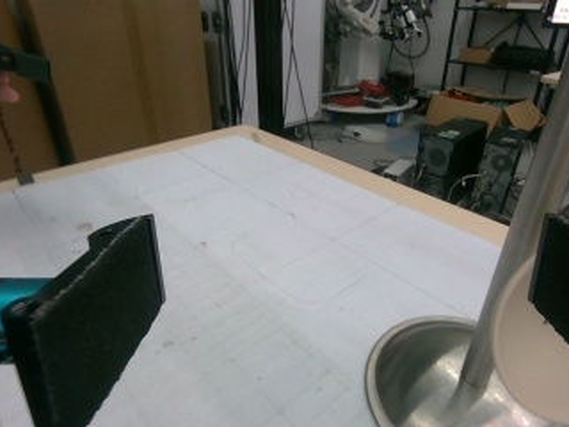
### Please tell me the depth of pixel <109, 36> as seen from the camera. (in cm) A rough figure will do. Leave out the unit.
171

### Pixel <301, 248> from pixel <335, 233>, distance in cm? A rough figure will do. Leave out the unit.
5

### How far does pixel <88, 365> lie from the point of view of this shot in cm? A rough figure will do. Leave out the unit.
6

### How far from the camera would you say pixel <132, 410> is in cm? A rough figure will do. Leave out the unit.
27

### How far away from the viewer does pixel <335, 233> sit in cm? A rough figure will do. Leave out the unit.
46

### Find which of pixel <48, 248> and pixel <187, 205> lies farther from the camera.
pixel <187, 205>

### Q: distance between pixel <88, 365> and pixel <187, 205> in cm? A rough figure will do. Leave out the unit.
47

